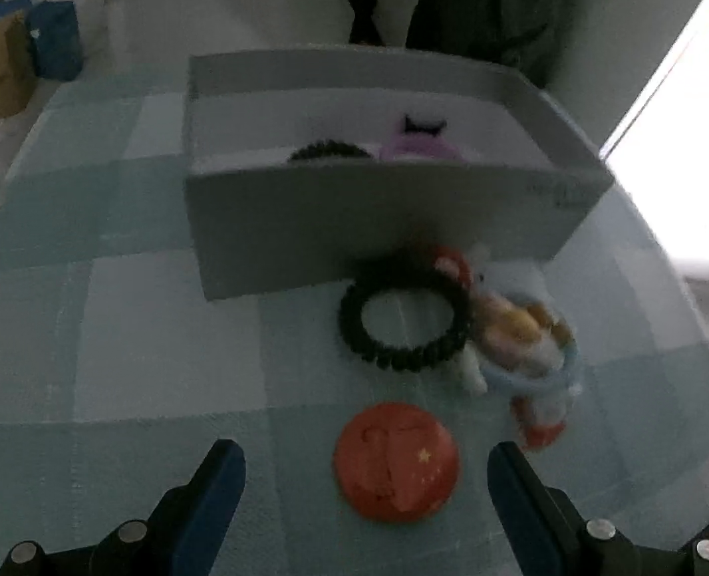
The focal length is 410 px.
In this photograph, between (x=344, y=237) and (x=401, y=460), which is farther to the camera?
(x=344, y=237)

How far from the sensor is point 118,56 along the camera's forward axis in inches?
41.81

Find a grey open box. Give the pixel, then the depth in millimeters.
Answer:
(365, 226), 149 millimeters

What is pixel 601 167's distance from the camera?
16.8 centimetres

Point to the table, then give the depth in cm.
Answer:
(99, 359), 13.3 cm

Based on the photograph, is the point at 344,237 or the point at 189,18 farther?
the point at 189,18

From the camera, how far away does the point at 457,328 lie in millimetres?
145

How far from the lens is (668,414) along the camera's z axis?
0.166 m

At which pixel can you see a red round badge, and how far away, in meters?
(396,470), 0.124 meters

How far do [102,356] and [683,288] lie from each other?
0.348 meters

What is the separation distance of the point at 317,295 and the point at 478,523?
4.26 inches

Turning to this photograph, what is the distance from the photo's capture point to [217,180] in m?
0.111

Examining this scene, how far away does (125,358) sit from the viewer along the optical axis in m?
0.135

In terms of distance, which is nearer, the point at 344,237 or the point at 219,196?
the point at 219,196

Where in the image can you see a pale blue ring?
(531, 352)

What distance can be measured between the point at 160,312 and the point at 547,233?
0.178 metres

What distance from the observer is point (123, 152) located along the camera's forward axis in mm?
198

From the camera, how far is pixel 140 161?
0.642ft

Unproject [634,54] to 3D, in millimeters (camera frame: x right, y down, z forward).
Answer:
(316, -288, 337)

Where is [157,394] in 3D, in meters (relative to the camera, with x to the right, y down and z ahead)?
(-0.070, 0.036, 0.131)

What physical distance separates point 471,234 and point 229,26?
155.0 cm
